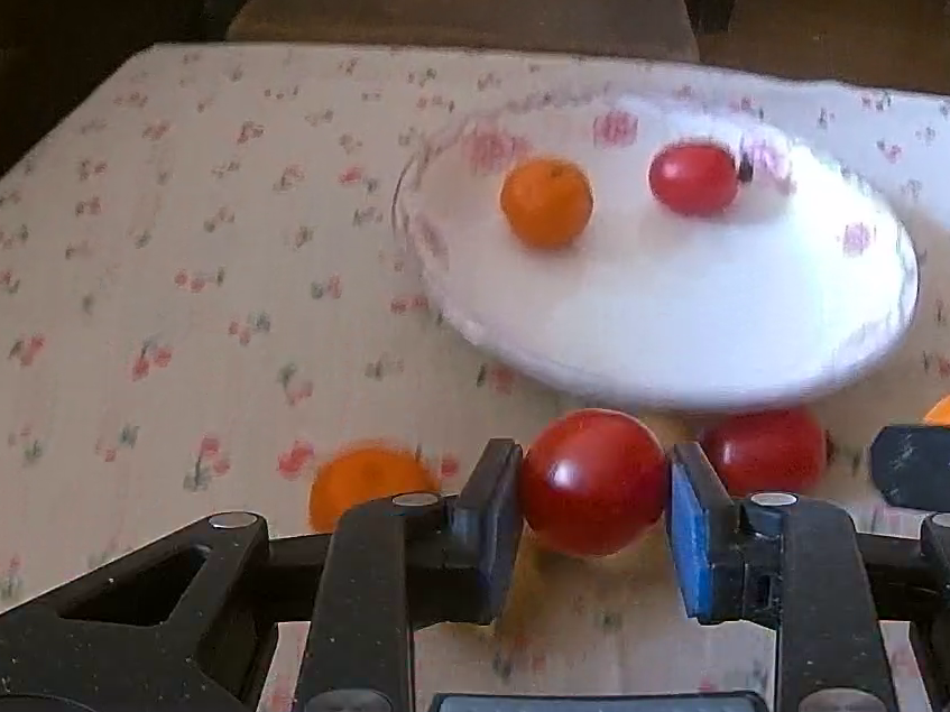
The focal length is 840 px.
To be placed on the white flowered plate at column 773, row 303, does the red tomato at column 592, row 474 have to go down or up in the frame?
up
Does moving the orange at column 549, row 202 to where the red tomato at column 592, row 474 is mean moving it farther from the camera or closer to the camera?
closer
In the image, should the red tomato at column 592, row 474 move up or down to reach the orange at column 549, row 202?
up
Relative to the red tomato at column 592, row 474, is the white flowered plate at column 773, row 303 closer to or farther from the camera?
farther
